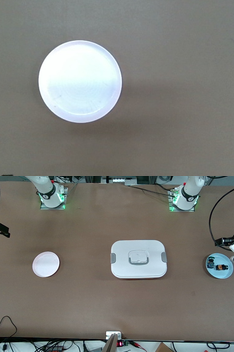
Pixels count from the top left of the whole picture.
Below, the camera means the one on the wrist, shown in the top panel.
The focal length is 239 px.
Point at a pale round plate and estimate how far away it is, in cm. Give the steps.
Position in the image: (80, 81)
Edges: (38, 81), (121, 81)
Size in the image = 121 − 38 = 83 px
Real size ≈ 18.5 cm
Distance = focal length × real size / size in the image = 239 × 18.5 / 83 = 53.3 cm
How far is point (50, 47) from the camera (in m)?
0.529
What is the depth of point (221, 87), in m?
0.549
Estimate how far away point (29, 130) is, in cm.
57.1
